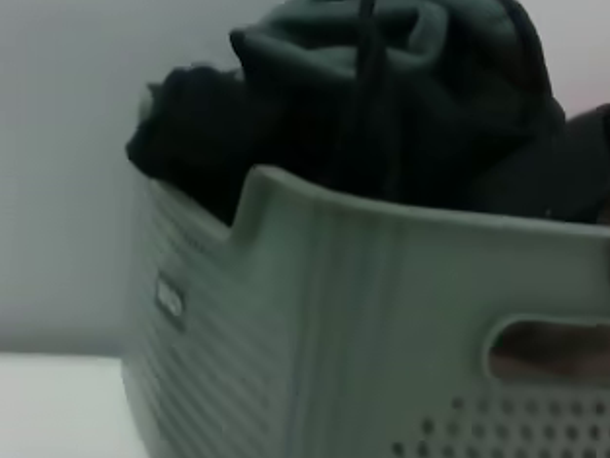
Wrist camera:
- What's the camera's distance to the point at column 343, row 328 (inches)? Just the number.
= 17.5
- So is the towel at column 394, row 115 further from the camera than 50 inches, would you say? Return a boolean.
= False
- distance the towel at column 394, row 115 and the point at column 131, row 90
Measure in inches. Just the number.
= 10.8
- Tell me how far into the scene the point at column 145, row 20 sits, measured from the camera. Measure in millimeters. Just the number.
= 753
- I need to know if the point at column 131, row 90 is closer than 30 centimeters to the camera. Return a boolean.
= False
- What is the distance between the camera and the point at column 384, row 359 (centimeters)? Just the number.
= 44.5
